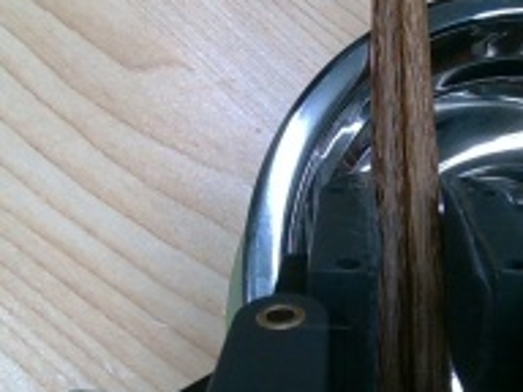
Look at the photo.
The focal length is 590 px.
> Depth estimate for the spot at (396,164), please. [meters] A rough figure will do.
0.10 meters
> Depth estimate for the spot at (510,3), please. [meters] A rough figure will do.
0.13 meters
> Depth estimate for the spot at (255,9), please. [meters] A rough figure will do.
0.19 meters
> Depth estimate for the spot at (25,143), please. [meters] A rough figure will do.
0.17 meters
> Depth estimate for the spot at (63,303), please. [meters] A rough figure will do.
0.15 meters
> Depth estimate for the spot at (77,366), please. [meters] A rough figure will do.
0.15 meters
